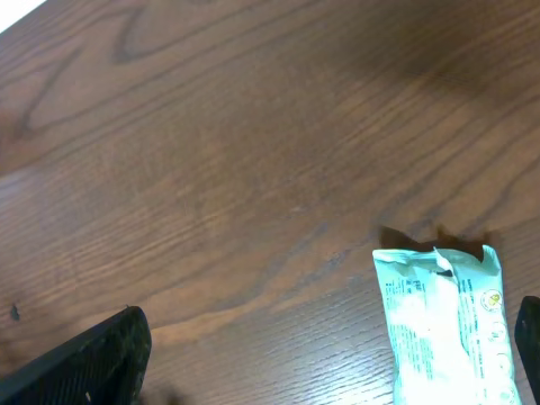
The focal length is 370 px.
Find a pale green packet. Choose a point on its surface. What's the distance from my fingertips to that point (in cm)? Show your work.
Where the fingertips would meet: at (323, 335), depth ≈ 9.5 cm
Pale green packet: at (441, 288), depth ≈ 21.8 cm
Forward = object depth - fingertip depth = 21.8 - 9.5 = 12.3 cm
Right of the fingertips ≈ 7.0 cm
Down from the fingertips ≈ 1.8 cm
Straight-line distance = √(forward² + right² + down²) = √(12.3² + 7.0² + 1.8²) = 14.3 cm
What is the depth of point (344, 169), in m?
0.263
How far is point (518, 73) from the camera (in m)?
0.234
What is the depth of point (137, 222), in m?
0.311
